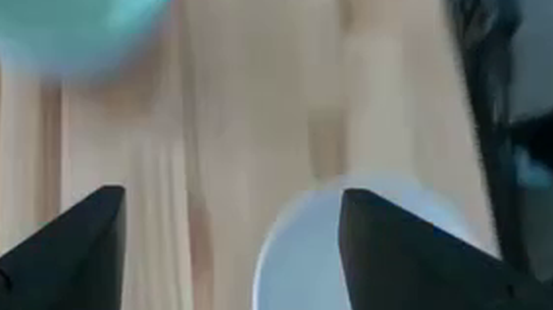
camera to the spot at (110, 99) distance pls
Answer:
45.7 centimeters.
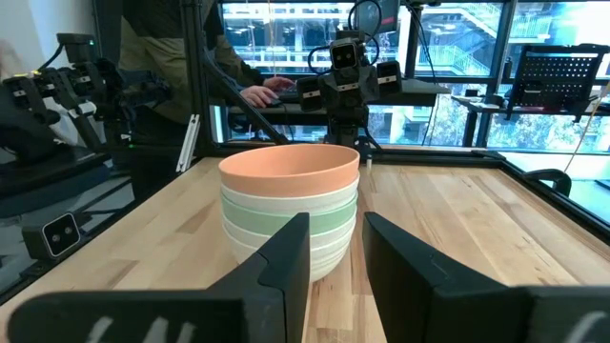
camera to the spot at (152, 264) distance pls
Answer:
38.6 centimeters.
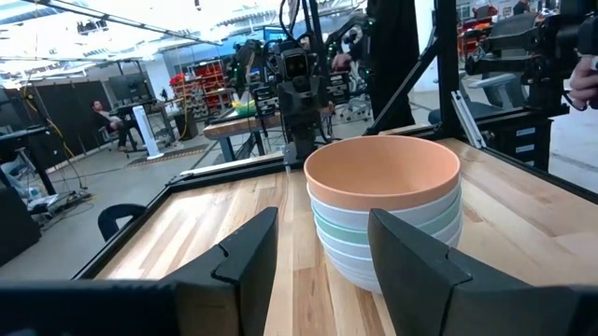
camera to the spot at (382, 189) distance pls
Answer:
36.9 centimeters.
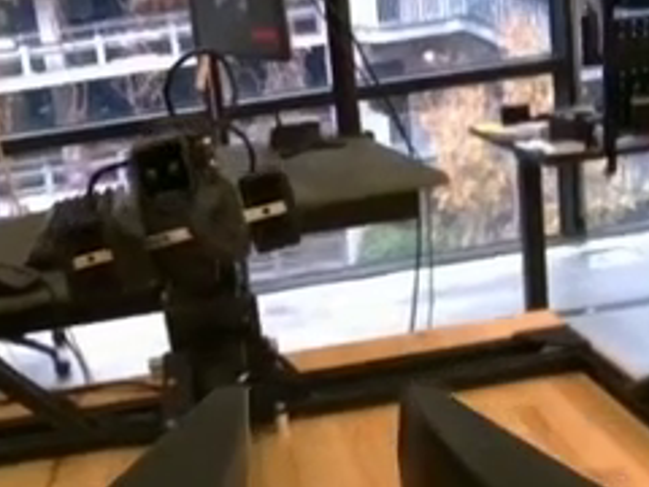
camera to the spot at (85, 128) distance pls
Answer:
394.0 centimeters.
